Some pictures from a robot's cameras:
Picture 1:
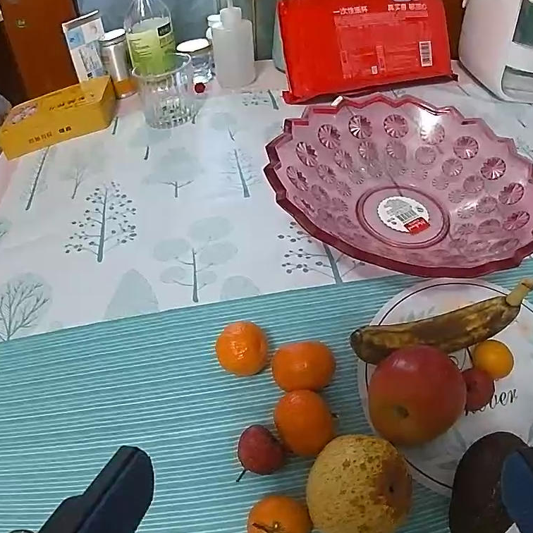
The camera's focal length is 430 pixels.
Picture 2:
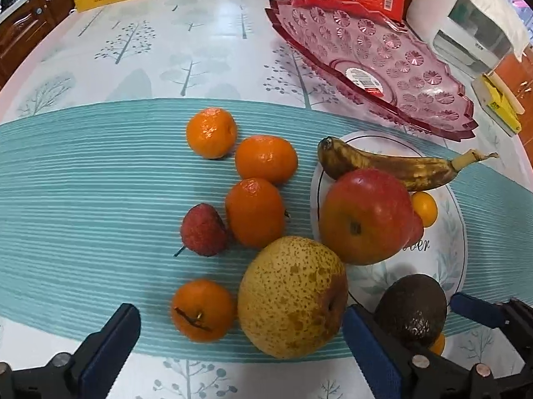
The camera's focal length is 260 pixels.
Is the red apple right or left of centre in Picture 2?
Right
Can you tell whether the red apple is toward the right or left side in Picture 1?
Right
